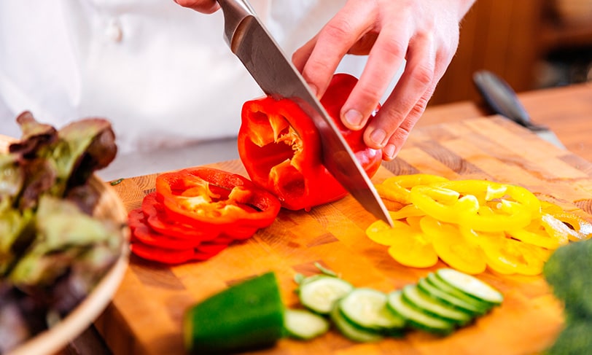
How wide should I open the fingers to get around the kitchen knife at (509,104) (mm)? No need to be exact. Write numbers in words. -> Twenty-two millimetres
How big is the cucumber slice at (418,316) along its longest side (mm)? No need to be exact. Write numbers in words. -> Forty millimetres
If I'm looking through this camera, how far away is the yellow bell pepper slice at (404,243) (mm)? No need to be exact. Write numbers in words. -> Six hundred fifty-three millimetres
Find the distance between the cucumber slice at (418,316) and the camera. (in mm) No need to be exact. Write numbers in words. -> Five hundred sixty-nine millimetres
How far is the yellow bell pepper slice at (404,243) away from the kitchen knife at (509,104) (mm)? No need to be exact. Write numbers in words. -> Two hundred eighty-seven millimetres
